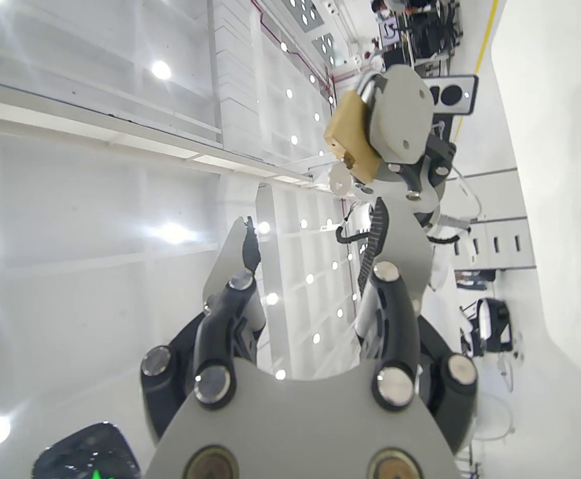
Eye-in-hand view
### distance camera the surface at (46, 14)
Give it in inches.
96.9

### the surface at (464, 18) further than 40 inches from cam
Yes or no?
Yes

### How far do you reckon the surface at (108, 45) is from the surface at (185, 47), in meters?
1.331

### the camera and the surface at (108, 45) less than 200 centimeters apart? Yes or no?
No

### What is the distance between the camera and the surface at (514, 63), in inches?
14.6

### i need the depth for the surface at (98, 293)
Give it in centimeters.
323.5

